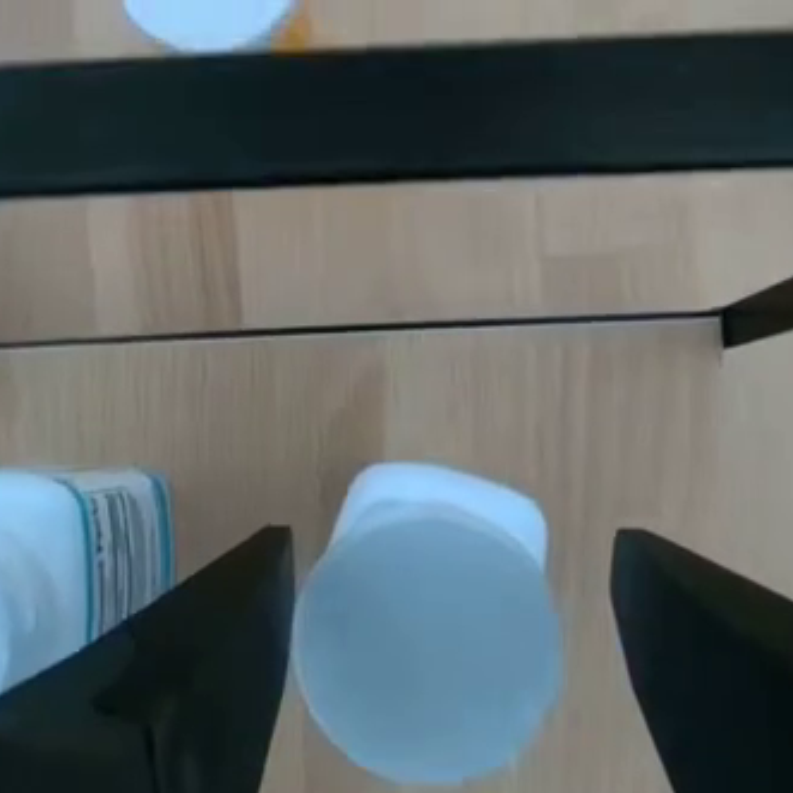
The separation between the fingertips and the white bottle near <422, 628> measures 0.4 in.
